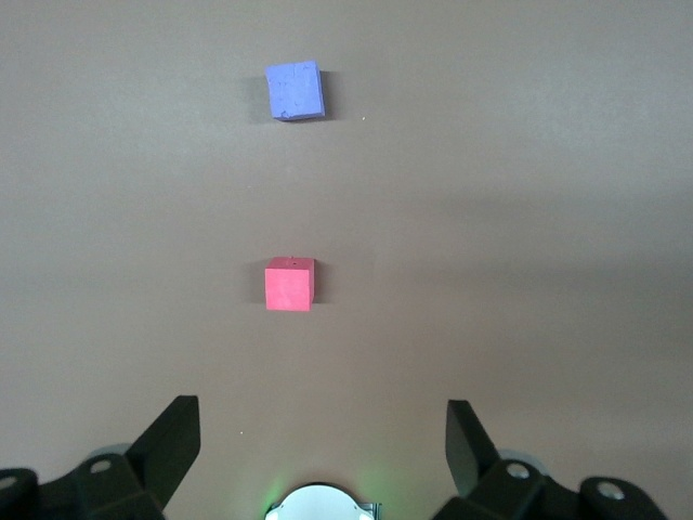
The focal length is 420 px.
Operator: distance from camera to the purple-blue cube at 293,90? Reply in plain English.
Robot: The distance between the lens and the purple-blue cube at 293,90 is 502 millimeters.
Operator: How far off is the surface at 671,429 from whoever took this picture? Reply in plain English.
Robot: The camera sees the surface at 671,429 at a depth of 678 millimeters.
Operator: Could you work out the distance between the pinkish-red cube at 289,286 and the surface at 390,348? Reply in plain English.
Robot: The vector from the pinkish-red cube at 289,286 to the surface at 390,348 has a length of 194 millimeters.
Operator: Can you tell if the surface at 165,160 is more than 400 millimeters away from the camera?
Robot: yep
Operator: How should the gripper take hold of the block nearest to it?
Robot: Open the fingers wide enough to clear it, centre them over the block, and close gently on two opposite sides.
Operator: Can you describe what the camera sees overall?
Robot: Two small blocks, one blue and one pink, sit apart on a plain grey-beige surface. Two black gripper fingers reach in from the lower corners, with a rounded white part between them at the bottom edge and a faint green glow around it.
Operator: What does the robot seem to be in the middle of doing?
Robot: Picking up or stacking blocks
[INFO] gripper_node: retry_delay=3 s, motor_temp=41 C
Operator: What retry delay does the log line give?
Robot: 3 s
